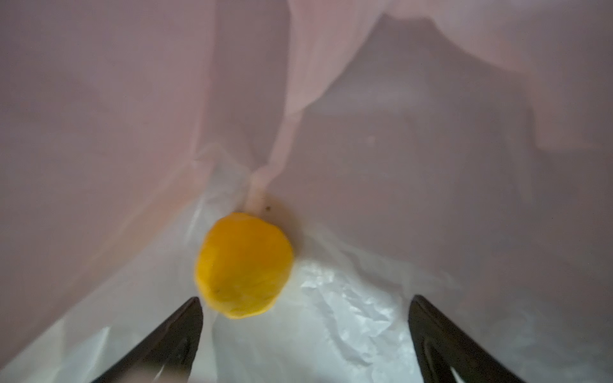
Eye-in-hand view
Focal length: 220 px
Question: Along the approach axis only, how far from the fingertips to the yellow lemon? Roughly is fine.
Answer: approximately 2 cm

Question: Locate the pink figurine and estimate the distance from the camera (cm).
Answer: I can't see the pink figurine here.

